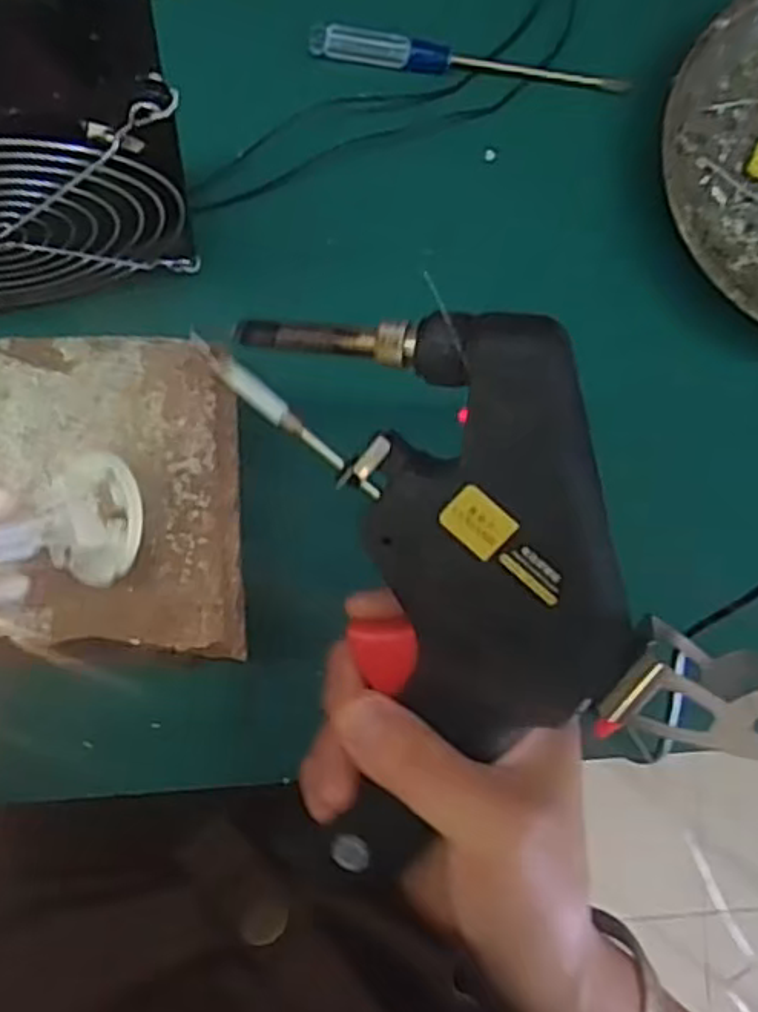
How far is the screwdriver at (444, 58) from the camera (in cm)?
34.8
